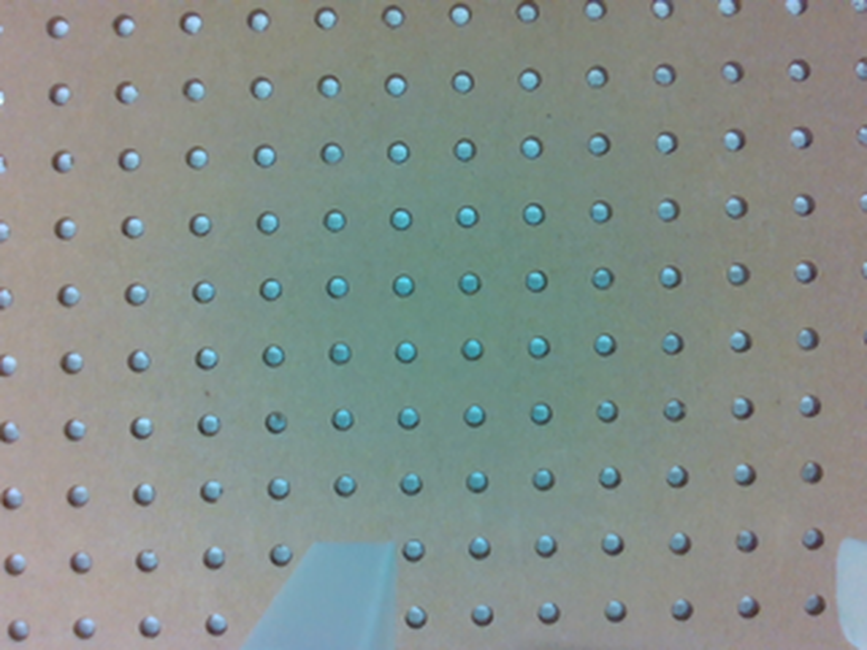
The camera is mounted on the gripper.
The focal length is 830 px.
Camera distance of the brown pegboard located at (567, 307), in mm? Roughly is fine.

About 316mm.

